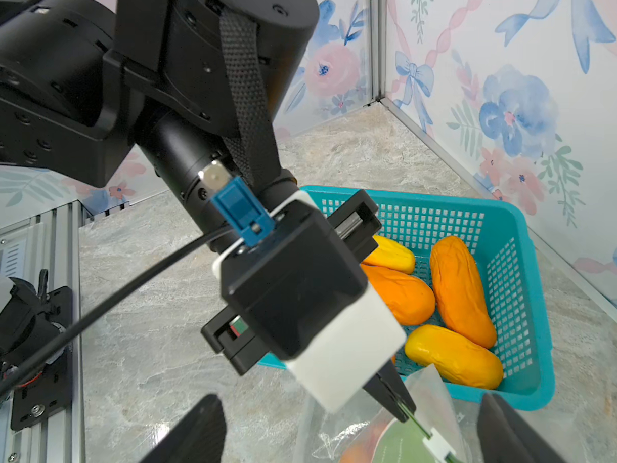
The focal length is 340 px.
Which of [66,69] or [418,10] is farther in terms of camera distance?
[418,10]

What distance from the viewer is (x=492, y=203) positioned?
468mm

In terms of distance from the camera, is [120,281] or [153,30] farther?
[120,281]

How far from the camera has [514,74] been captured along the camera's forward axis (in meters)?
0.482

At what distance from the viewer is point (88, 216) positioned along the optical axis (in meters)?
0.764

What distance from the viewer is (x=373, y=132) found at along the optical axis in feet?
2.494

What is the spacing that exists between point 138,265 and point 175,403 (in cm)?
25.0

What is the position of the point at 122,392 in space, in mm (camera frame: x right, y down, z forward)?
(-251, 207, 521)

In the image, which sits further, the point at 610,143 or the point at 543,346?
the point at 610,143

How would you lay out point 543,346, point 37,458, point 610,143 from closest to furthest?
point 543,346
point 610,143
point 37,458

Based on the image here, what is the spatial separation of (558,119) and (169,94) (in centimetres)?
52.0

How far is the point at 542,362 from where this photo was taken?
13.35 inches

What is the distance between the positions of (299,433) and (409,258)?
26.3cm

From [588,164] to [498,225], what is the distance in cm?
14.5

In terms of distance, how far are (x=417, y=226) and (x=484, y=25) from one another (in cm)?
32.2

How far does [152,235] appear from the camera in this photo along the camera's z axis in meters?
0.685

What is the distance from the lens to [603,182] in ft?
1.360

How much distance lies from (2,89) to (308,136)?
0.657 m

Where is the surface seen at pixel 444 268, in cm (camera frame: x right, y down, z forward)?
(19.9, 5.0, 47.4)

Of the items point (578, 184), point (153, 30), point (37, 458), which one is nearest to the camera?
point (153, 30)

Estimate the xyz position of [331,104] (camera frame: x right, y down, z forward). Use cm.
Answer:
(6.2, -30.3, 86.1)

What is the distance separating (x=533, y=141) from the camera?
1.624ft

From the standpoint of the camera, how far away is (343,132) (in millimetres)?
775
